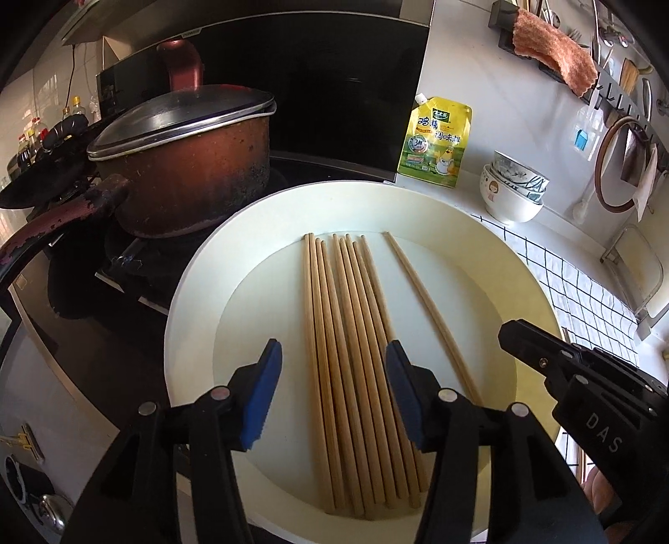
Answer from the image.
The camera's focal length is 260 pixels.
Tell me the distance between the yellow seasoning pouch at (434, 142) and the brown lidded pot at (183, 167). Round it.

44 cm

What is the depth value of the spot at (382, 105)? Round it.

34 cm

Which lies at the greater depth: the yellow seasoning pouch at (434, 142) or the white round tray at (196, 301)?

the yellow seasoning pouch

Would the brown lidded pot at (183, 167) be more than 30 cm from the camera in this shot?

no

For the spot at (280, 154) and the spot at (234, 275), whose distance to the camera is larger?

the spot at (280, 154)

